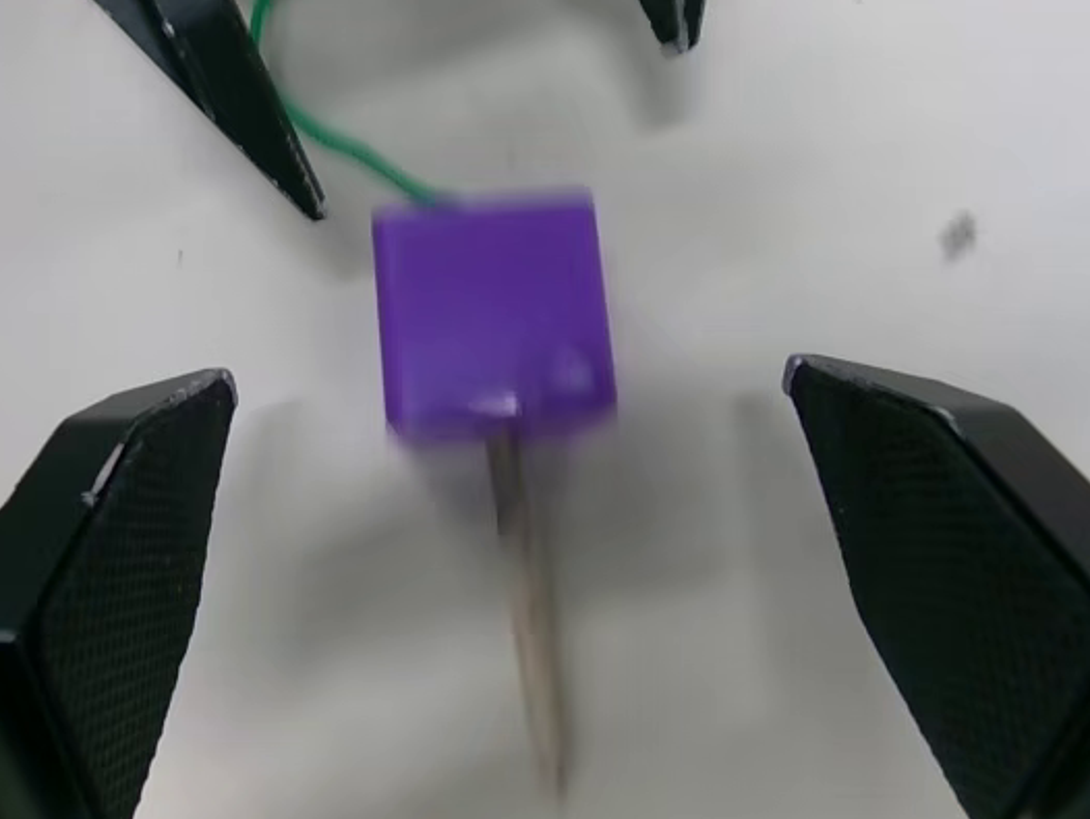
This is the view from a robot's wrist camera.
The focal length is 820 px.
- With the gripper opened to 2in, will the purple block at (488,289) fit between the fingers? (Y/N)
- Y
- How much distance separates the camera from the purple block at (488,289)? Measure in inches.
- 3.8in
